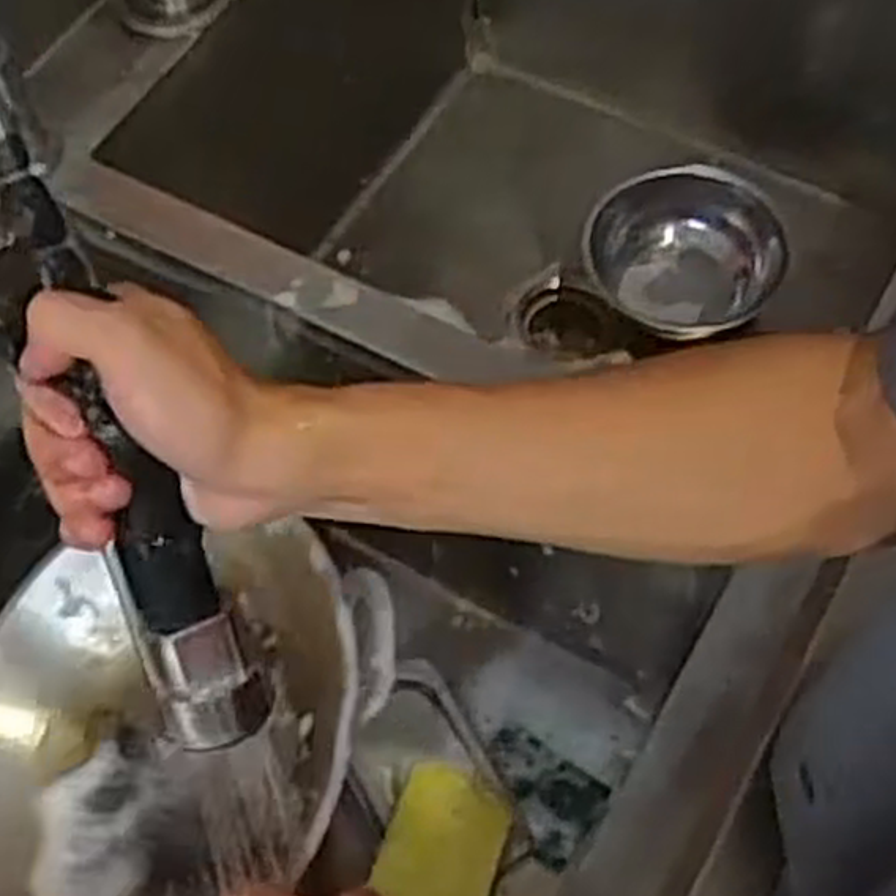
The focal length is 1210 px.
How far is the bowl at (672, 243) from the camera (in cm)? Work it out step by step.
Endpoints: (581, 256), (788, 256)
Real span ≈ 18.7 cm
Span in pixels = 788 − 581 = 207 px
Distance from the camera = focal length × real span / span in pixels = 1210 × 18.7 / 207 = 109.3 cm
